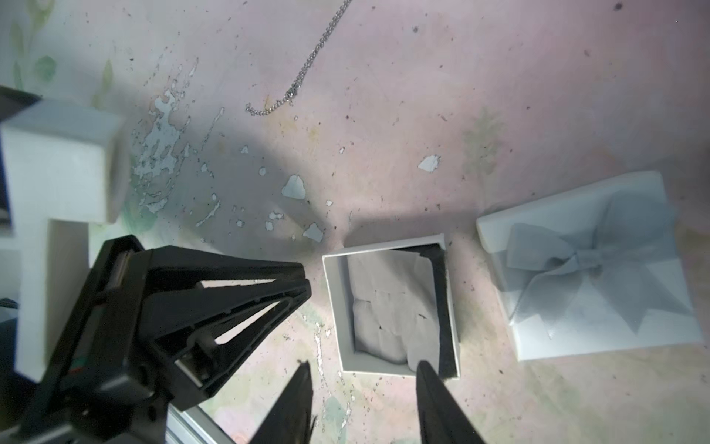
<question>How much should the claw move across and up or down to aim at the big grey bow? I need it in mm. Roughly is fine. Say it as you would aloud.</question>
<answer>one hundred twenty-one millimetres right, thirty-nine millimetres up</answer>
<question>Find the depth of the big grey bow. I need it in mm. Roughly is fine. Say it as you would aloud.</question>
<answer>one hundred ten millimetres</answer>
